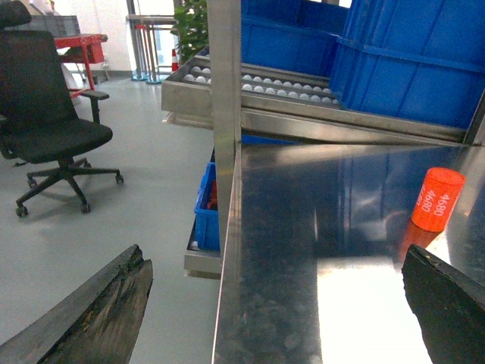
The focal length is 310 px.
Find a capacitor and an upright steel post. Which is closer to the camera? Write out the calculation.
Capacitor: pixel (437, 199), depth ≈ 42.2 cm
Upright steel post: pixel (225, 72), depth ≈ 64.7 cm
Comparison: 42.2 < 64.7
Closer to the camera: capacitor
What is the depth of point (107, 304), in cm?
7.6
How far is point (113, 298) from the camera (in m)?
0.08
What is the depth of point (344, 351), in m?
0.29
